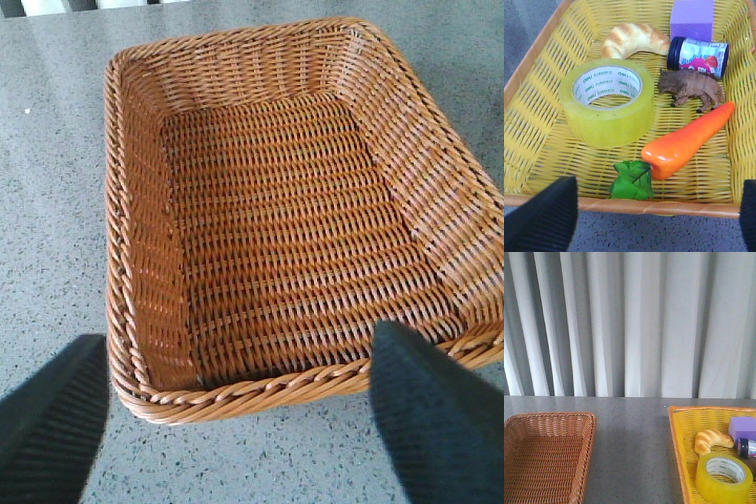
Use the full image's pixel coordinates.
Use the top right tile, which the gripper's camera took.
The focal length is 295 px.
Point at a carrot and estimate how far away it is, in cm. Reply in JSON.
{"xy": [687, 140], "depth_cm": 31.1}
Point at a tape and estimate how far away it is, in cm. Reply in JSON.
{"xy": [607, 100], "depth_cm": 40.0}
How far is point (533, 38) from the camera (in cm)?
50.0
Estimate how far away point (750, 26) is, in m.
0.41
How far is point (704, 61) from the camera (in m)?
0.40
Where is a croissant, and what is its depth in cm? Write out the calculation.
Pixel: (633, 39)
Opposite edges: (635, 23), (635, 53)
Apparent span = 53 - 23 = 30 px
True span ≈ 4.3 cm
Depth = focal length × true span / apparent span = 295 × 4.3 / 30 = 42.3 cm
